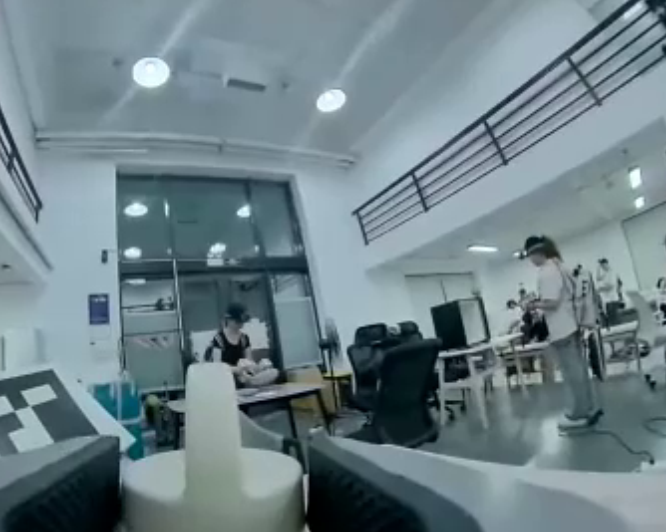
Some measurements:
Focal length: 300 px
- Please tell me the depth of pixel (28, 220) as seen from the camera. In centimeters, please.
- 201.6 centimeters
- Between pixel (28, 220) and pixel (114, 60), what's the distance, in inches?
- 109.7 inches
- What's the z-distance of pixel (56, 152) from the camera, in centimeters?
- 336.1 centimeters
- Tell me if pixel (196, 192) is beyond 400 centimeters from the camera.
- yes
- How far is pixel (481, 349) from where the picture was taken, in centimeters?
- 303.1 centimeters
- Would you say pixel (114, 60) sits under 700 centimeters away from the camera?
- yes
